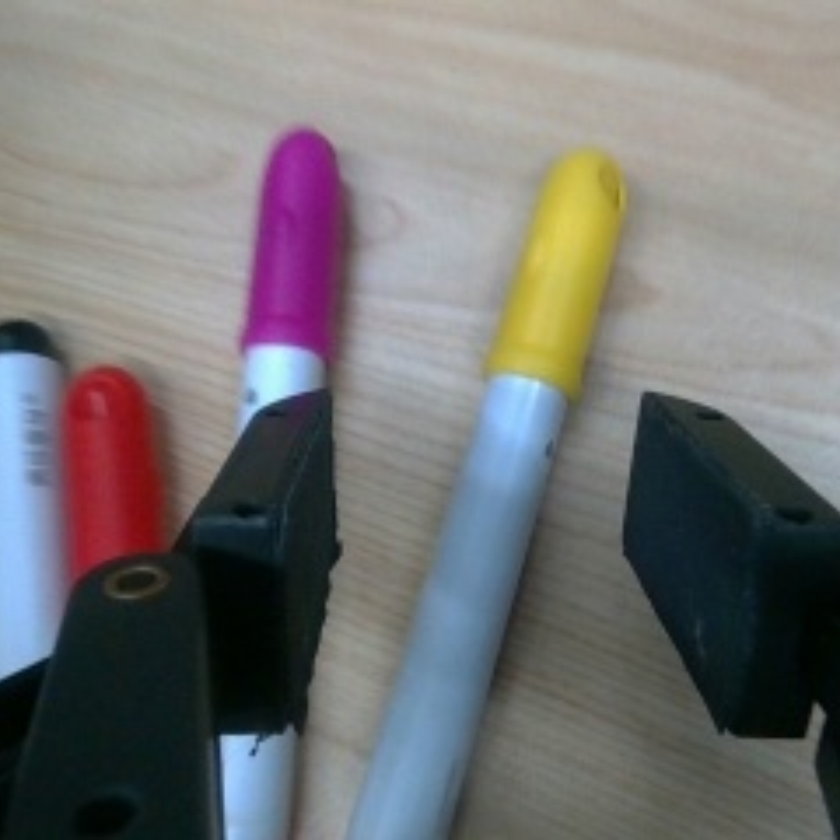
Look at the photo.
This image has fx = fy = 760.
- If the picture were rotated 90 degrees to the left, would the yellow-capped marker seen at x=551, y=313 sit above or below the magenta cap seen at x=292, y=288?
[A] above
[B] below
- [A] above
- To group a napkin with the yellow-capped marker seen at x=551, y=313, which side of the photo, left or right, should it be placed on?
[A] right
[B] left
- [A] right
